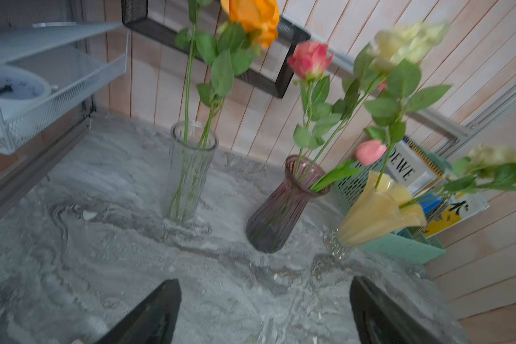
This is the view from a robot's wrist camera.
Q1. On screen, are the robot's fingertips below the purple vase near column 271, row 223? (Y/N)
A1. Y

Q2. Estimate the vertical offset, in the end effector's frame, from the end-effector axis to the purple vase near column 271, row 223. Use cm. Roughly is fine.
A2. down by 18 centimetres

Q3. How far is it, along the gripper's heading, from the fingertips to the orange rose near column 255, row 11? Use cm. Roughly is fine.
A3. 27 centimetres

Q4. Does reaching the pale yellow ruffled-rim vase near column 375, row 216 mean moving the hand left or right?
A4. right

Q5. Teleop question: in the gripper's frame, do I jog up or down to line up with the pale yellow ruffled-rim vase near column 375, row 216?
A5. down

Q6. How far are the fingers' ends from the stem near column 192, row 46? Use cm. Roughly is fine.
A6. 33 centimetres

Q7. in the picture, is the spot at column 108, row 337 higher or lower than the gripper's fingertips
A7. lower

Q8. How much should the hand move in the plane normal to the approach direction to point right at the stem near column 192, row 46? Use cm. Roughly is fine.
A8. left by 11 centimetres, up by 12 centimetres

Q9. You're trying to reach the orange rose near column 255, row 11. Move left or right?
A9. left

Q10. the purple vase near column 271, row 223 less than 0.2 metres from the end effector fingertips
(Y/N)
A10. N

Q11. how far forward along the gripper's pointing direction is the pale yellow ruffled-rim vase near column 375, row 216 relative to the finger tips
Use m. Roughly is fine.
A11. 0.29 metres

